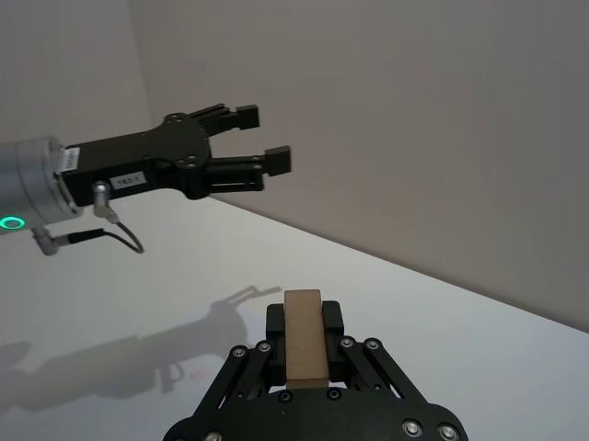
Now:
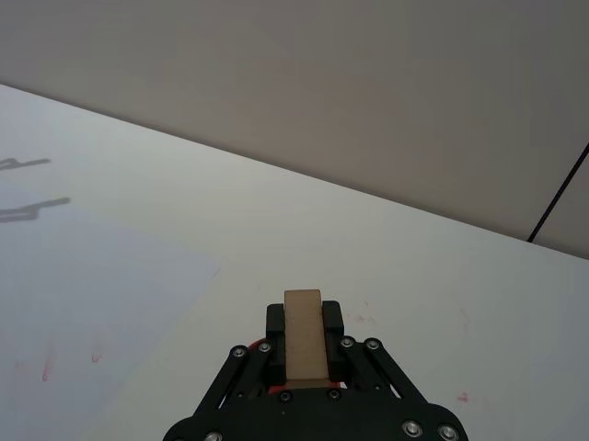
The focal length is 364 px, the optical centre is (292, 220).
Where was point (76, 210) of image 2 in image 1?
hidden
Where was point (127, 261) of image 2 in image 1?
hidden
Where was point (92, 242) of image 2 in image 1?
hidden
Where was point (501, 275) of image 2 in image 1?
out of view
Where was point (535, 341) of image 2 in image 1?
out of view
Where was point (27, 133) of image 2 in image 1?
[256, 256]
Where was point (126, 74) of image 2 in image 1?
[338, 203]
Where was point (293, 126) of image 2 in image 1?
[519, 264]
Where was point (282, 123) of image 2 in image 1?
[506, 260]
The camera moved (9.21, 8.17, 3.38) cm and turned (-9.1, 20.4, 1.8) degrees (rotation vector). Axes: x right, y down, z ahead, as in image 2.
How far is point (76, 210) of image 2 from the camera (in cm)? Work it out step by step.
In image 1: hidden, so can't triangulate
Estimated depth ~ 32.6 cm
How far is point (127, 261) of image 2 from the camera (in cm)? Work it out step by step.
In image 1: hidden, so can't triangulate
Estimated depth ~ 28.2 cm
